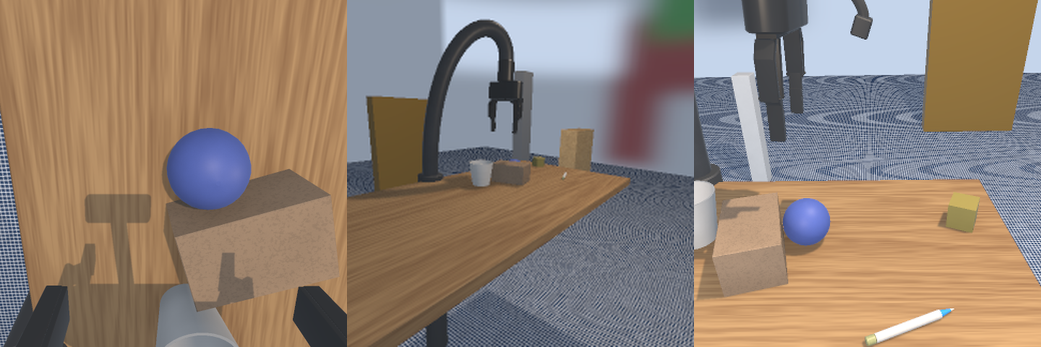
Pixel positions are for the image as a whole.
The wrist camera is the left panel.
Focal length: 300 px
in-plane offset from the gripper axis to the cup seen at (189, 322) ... 1.2 inches right, 4.5 inches down
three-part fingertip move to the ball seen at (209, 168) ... 1.4 inches right, 1.4 inches up, 4.1 inches forward
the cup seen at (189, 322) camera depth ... 11.1 inches
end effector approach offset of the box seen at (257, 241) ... 4.2 inches
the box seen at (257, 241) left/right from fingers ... 3.1 inches right
